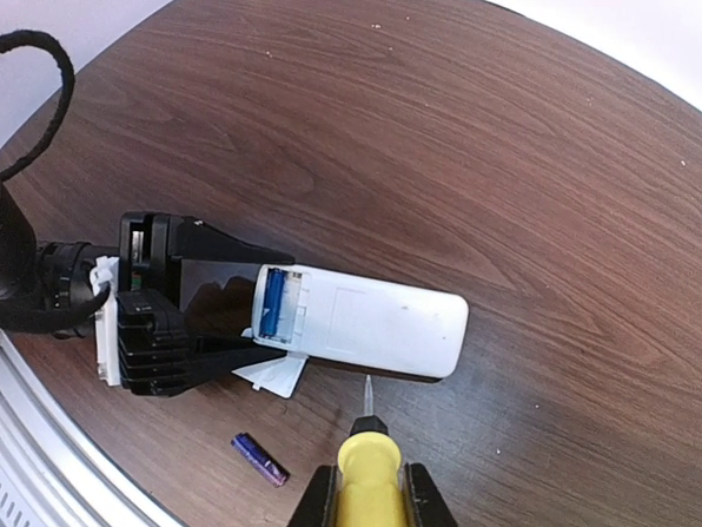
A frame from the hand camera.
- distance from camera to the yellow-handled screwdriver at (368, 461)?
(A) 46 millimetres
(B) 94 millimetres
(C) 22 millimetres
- (B) 94 millimetres
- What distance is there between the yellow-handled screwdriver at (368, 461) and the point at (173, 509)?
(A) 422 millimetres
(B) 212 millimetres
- (B) 212 millimetres
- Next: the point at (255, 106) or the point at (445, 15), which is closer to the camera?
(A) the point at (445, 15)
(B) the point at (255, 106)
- (B) the point at (255, 106)
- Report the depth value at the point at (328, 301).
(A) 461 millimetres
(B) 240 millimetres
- (B) 240 millimetres
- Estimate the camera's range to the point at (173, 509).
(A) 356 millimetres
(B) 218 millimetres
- (B) 218 millimetres
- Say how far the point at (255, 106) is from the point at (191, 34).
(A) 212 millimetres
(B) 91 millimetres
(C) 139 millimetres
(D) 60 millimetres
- (A) 212 millimetres
